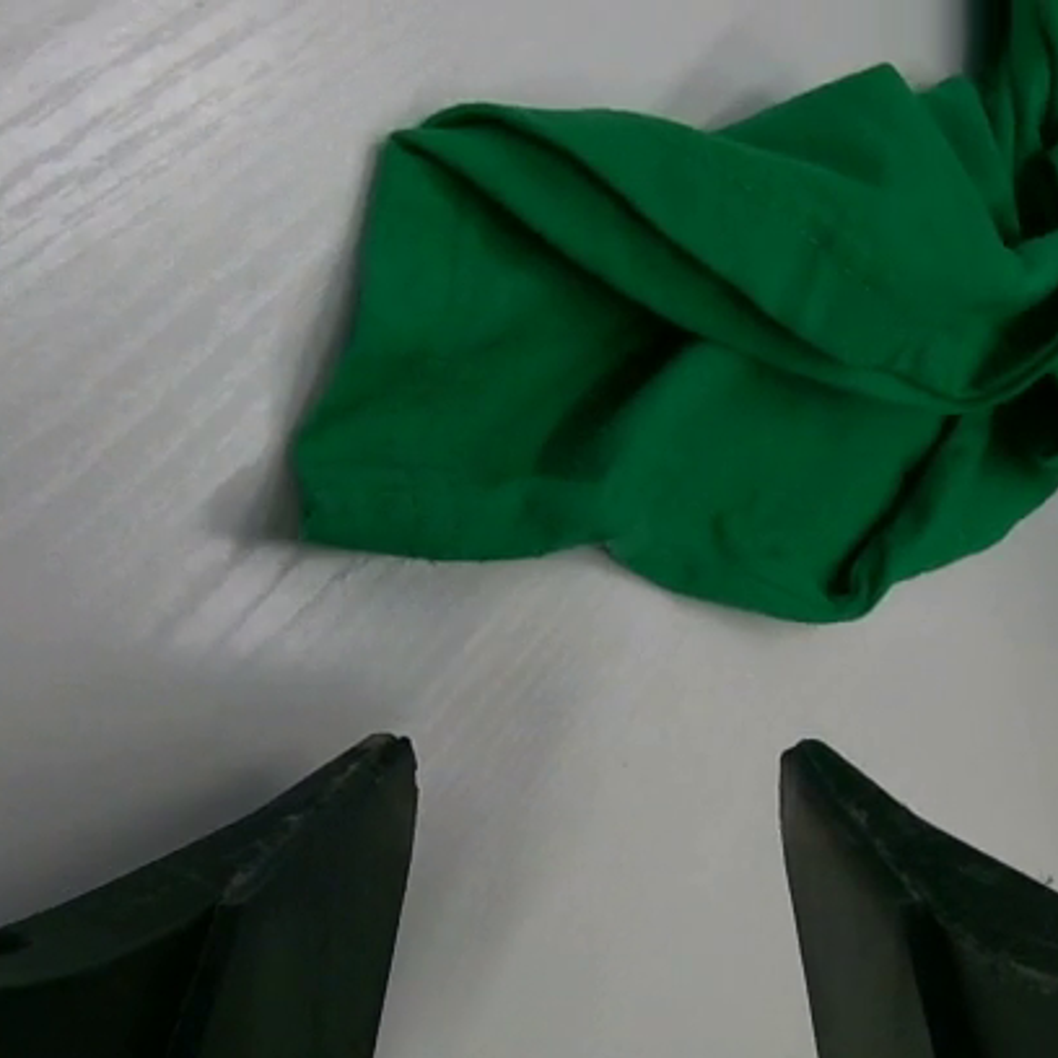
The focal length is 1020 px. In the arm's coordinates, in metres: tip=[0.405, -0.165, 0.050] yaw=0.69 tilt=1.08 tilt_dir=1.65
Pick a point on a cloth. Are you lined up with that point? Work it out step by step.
Cloth: at (781, 356)
Where the gripper would land if lowered vertically: (444, 720)
Gap right in the picture ≈ 0.067 m
Gap up in the picture ≈ 0.067 m
Picture right, in the arm's axes = (cos(yaw), sin(yaw)) = (cos(0.69), sin(0.69)) = (0.771, 0.637)
Picture up, in the arm's axes = (-sin(yaw), cos(yaw)) = (-0.637, 0.771)
Move = gap right · picture right + gap up · picture up = 0.067 · (0.771, 0.637) + 0.067 · (-0.637, 0.771) = (0.009, 0.094) m
New position = tip + move = (0.405, -0.165) + (0.009, 0.094) = (0.414, -0.071) m
Distance to move = √(0.009² + 0.094²) = 0.094 m
Lined up (within 0.02 m)? 0.094 ≥ 0.02, so no
